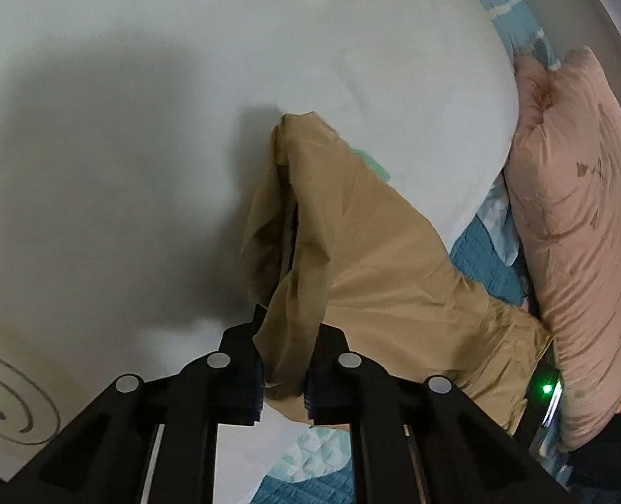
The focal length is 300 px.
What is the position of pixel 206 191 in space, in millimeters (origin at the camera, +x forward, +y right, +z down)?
(115, -43, -25)

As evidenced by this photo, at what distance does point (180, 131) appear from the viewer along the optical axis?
0.344ft

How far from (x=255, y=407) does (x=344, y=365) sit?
0.026 meters

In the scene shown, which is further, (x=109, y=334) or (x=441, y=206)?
(x=441, y=206)

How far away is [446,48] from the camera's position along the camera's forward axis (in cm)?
16.3

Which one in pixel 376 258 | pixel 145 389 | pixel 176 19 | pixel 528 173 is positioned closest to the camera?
pixel 145 389

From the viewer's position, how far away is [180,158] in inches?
4.21

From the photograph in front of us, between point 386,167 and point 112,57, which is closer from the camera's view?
point 112,57

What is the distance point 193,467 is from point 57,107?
136 mm

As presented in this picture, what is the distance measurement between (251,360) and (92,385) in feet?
0.301

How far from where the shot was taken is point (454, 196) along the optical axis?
0.615ft

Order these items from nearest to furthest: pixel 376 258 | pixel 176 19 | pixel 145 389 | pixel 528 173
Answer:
1. pixel 145 389
2. pixel 176 19
3. pixel 376 258
4. pixel 528 173

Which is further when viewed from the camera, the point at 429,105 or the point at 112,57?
the point at 429,105

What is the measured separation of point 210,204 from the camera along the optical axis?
11.7 centimetres

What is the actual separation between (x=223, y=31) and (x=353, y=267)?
0.133m

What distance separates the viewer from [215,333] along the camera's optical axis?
0.126 metres

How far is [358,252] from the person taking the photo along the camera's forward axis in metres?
0.146

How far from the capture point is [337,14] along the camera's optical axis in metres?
0.133

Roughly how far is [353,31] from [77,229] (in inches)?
7.06

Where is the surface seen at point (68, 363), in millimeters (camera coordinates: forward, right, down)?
(93, -108, 54)

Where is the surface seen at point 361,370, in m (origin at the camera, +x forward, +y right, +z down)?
(0.074, 0.014, 0.032)

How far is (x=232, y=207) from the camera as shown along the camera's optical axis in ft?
0.399
